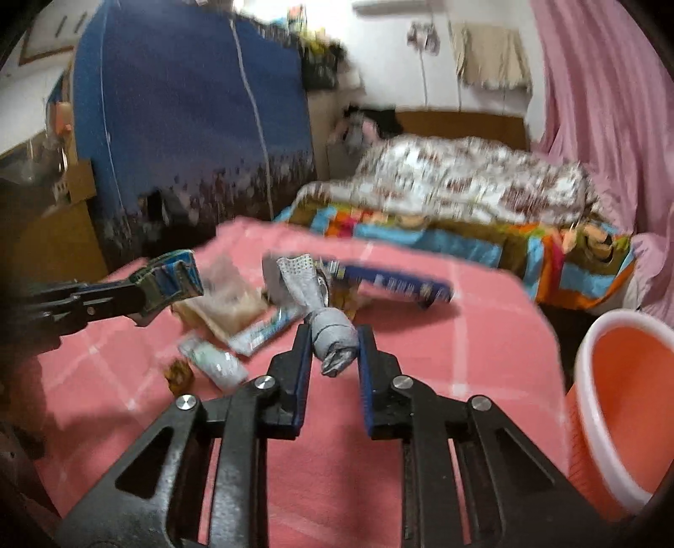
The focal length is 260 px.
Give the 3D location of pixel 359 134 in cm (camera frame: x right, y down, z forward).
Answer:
(23.8, -113.1, 197.9)

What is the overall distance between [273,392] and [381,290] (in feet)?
0.533

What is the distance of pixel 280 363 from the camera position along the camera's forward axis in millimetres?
90

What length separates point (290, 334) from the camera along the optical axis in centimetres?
18.4

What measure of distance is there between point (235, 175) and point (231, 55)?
681mm

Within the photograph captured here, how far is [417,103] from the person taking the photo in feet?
6.587

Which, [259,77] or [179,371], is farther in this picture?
[259,77]

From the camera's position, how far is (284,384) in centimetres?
7.8

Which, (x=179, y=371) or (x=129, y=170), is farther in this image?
(x=129, y=170)

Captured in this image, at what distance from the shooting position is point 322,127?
2.016 meters

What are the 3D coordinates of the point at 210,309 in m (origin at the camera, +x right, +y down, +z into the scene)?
(-0.097, 0.032, 0.189)

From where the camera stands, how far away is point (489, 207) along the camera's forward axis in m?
0.635

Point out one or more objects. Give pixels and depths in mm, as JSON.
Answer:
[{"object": "grey tube", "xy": [333, 333], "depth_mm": 110}, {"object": "long blue packet", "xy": [396, 286], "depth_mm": 183}]

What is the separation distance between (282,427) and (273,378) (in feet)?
0.059

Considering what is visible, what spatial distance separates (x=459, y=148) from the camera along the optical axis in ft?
3.983

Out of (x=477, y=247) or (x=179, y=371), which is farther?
(x=477, y=247)

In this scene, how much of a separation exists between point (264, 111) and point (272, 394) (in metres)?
1.504

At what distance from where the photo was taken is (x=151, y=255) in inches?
12.49
